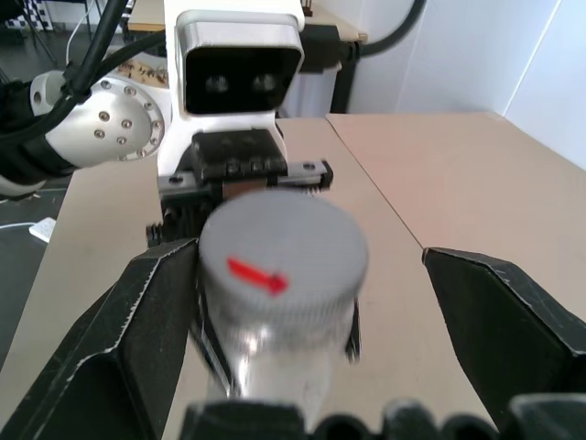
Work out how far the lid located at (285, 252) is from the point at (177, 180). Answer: 7.0 cm
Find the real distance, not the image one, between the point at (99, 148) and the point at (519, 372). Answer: 22.4 cm
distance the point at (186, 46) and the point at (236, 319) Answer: 8.3 cm
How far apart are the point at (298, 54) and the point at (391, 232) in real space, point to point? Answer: 33.4 cm
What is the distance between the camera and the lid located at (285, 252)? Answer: 9.5 cm
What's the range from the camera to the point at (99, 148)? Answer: 21.3 cm
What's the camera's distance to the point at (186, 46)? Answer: 11.1 cm
